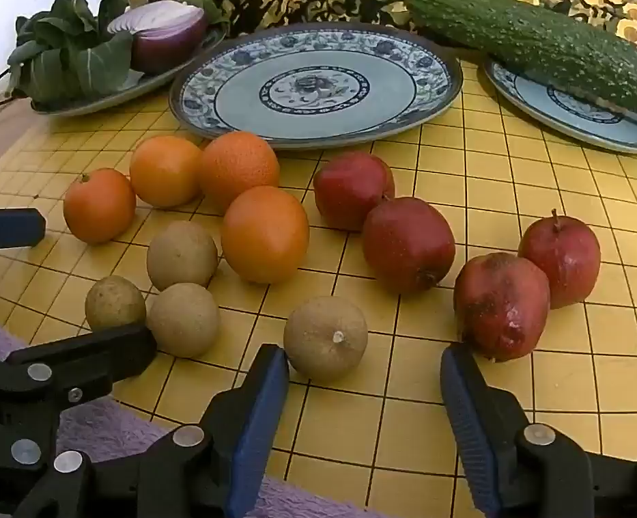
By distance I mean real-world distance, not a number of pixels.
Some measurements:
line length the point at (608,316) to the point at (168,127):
25 cm
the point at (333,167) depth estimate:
15 cm
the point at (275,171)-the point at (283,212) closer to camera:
the point at (283,212)
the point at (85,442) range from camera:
11 cm
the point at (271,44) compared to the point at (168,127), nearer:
the point at (168,127)
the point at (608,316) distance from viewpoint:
13 cm
